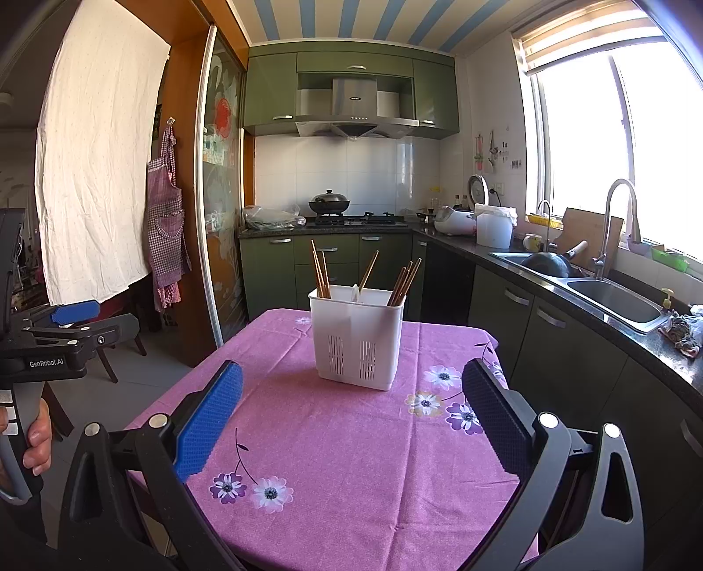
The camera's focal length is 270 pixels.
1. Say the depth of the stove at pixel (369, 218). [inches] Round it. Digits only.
82
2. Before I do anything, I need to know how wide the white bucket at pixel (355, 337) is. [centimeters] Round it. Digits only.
14
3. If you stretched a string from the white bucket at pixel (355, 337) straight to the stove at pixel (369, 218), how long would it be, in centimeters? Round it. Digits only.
181
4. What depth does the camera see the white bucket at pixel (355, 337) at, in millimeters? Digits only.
407
